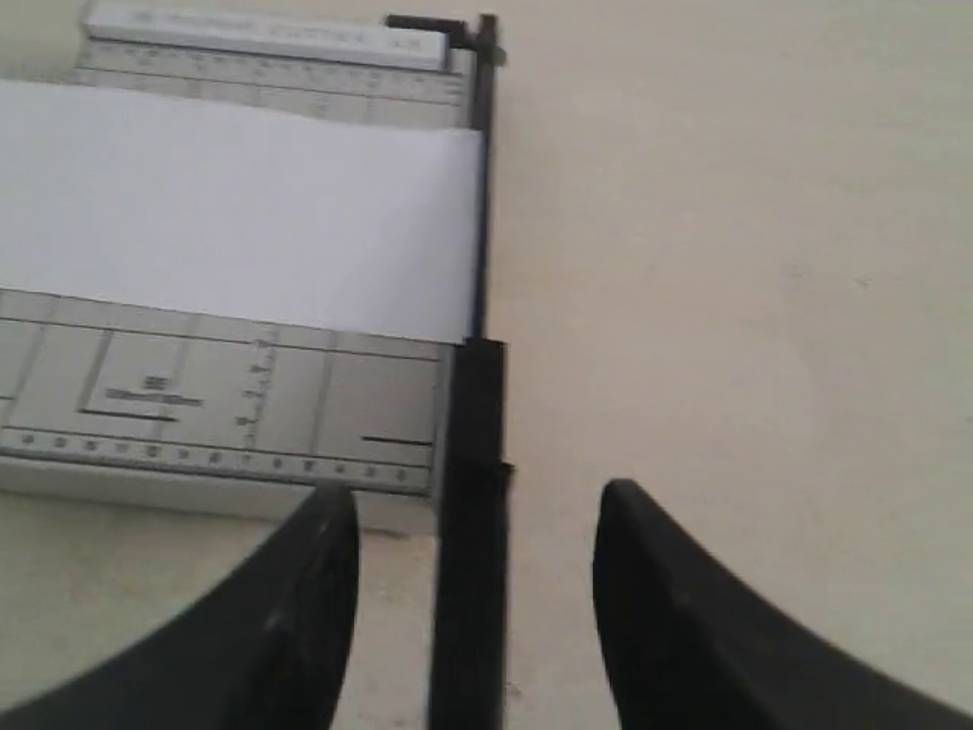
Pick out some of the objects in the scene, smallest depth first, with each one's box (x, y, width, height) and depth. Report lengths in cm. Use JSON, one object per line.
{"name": "gray paper cutter", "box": [0, 5, 494, 527], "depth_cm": 25.1}
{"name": "white paper sheet", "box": [0, 82, 479, 260], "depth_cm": 30.0}

